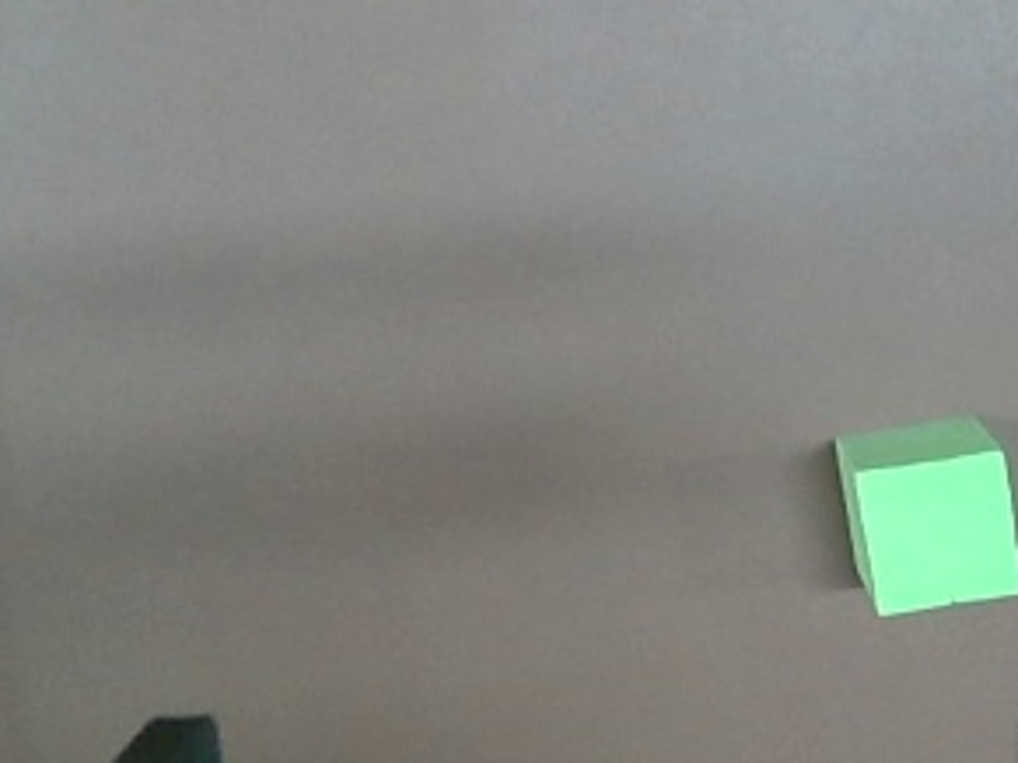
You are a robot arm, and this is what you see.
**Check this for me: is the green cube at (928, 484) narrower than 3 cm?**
No.

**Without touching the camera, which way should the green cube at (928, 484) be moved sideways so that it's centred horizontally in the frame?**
Left.

